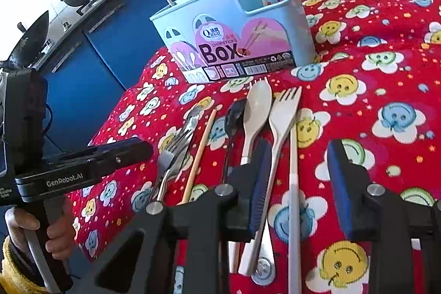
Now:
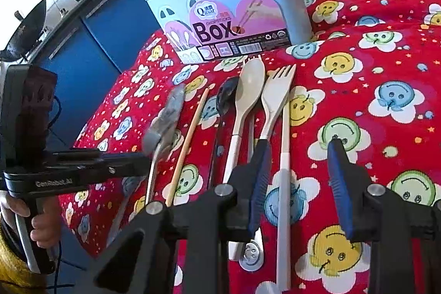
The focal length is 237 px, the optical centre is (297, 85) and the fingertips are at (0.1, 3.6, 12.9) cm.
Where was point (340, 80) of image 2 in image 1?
[344, 102]
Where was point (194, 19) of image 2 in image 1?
[200, 40]
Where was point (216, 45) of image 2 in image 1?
[221, 66]
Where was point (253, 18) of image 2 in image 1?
[258, 41]
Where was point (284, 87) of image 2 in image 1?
[291, 109]
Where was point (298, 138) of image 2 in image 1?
[305, 160]
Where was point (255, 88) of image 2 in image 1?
[263, 110]
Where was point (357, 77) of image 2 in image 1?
[361, 99]
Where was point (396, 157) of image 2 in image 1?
[399, 176]
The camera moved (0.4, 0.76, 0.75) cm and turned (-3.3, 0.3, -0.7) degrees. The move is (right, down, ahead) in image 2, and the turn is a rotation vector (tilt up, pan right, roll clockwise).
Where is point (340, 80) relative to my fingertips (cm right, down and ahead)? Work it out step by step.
Same point in image 1: (344, 102)
Lens distortion: small
Without the rotation = (344, 102) rotated by (3.3, -0.3, 0.7) degrees = (342, 89)
Shift in y = 89 − 80 = 9 px, too small to triangulate
Depth ≈ 18.7 cm
Right of the camera = (x − centre x) × depth / focal length = (340 − 297) × 18.7 / 237 = 3.4 cm
Down from the camera = (y − centre y) × depth / focal length = (80 − 85) × 18.7 / 237 = -0.4 cm
From the fingertips = (right, down, depth) − fingertips = (3.4, -0.4, 18.7) − (0.1, 3.6, 12.9) = (3.3, -4.0, 5.8) cm
Is that point where the fingertips would close? no
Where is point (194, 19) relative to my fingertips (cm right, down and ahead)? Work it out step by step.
Same point in image 1: (200, 40)
Lens distortion: too large to triangulate
Depth ≈ 24.5 cm
Right of the camera ≈ -11.8 cm
Down from the camera ≈ -7.6 cm
From the fingertips = (right, down, depth) − fingertips = (-11.8, -7.6, 24.5) − (0.1, 3.6, 12.9) = (-11.9, -11.2, 11.6) cm
Is that point where the fingertips would close? no
